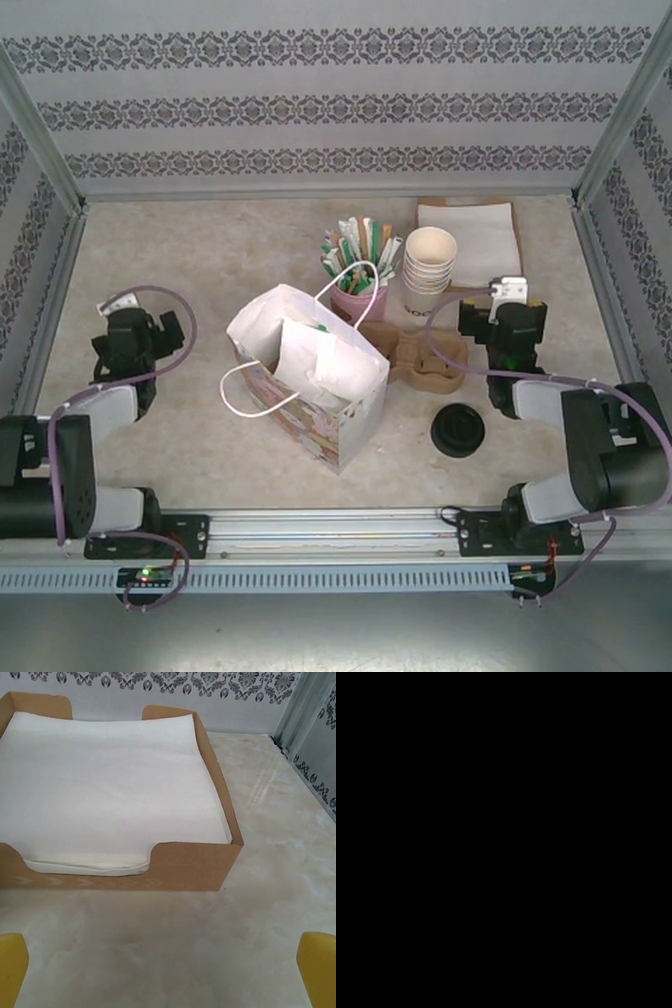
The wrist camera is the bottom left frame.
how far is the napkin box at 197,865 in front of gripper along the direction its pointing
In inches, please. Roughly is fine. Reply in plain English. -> The fingertips would come level with the napkin box at 197,865 after a forward move of 4 in.
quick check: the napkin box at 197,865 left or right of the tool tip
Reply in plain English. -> Relative to the end effector, the napkin box at 197,865 falls on the right.
